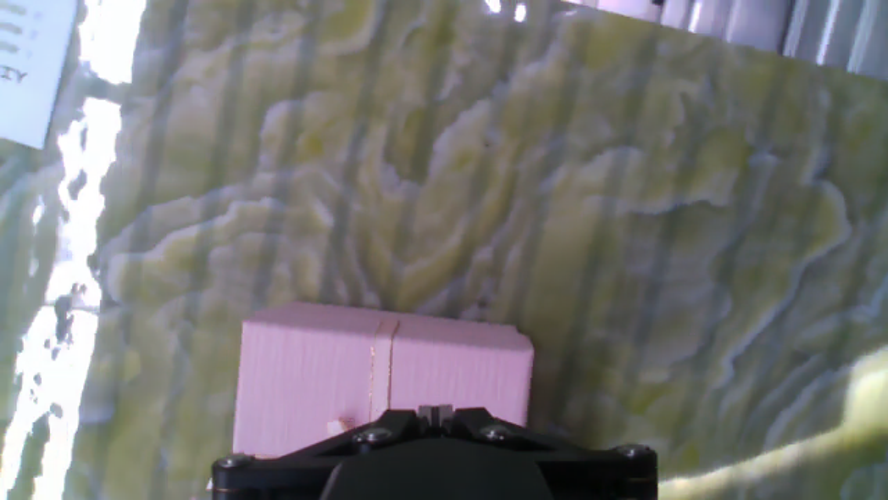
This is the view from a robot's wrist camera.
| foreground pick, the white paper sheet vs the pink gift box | pink gift box |
